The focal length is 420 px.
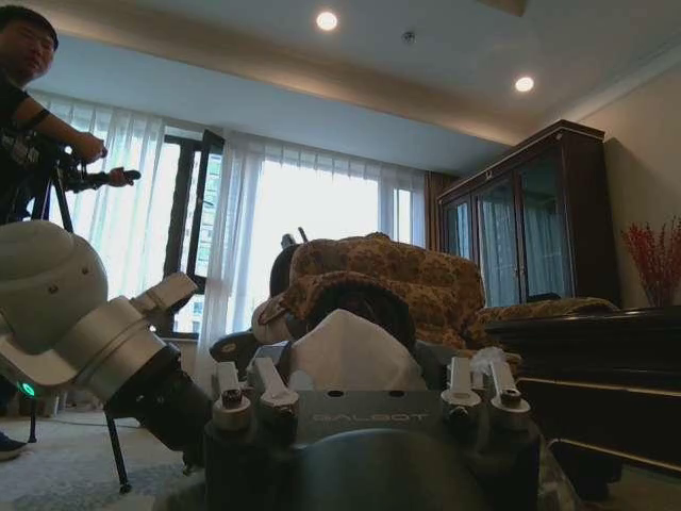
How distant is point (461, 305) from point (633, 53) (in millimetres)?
2320

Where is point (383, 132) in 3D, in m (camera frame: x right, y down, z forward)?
(0.412, -1.074, 3.584)

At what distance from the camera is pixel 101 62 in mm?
2835

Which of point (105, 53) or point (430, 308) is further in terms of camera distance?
point (105, 53)

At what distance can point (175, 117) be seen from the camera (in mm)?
3543

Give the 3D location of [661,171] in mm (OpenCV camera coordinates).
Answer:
(2040, -534, 2582)

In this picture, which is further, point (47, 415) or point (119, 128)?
point (119, 128)

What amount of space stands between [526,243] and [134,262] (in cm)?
301.2

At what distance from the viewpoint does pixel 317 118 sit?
3429 millimetres

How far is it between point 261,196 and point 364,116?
3.776ft

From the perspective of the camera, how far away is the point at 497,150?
3.736 metres

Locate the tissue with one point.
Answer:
(358, 358)

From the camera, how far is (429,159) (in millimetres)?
4065

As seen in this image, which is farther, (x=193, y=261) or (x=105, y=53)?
(x=193, y=261)

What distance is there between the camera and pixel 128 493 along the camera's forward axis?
1204 millimetres

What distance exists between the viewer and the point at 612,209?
2.858m

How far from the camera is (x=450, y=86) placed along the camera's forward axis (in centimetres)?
326.1

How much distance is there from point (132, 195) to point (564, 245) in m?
3.239
